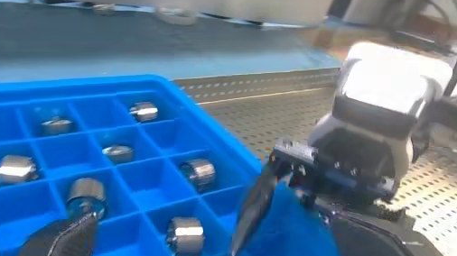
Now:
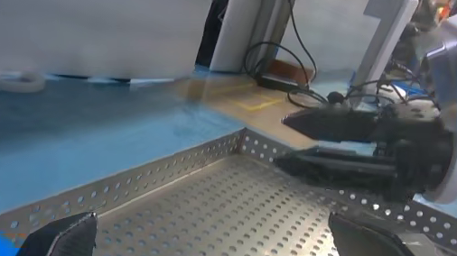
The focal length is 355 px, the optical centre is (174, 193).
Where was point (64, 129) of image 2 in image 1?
[205, 52]
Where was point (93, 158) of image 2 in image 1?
[221, 71]
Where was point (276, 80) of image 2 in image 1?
[412, 36]
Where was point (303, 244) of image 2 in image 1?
hidden
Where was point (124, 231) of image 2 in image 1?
[231, 110]
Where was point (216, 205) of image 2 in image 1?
[298, 112]
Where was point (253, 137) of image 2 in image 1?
hidden
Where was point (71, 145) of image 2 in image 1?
[208, 62]
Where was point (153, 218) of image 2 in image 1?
[251, 108]
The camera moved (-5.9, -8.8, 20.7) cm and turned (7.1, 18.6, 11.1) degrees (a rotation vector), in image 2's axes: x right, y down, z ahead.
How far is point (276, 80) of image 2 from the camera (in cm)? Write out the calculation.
In image 1: (412, 36)
Lens distortion: too large to triangulate
Estimated depth ≈ 103.9 cm
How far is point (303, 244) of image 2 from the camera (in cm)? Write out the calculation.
In image 1: hidden, so can't triangulate
Estimated depth ≈ 35.6 cm
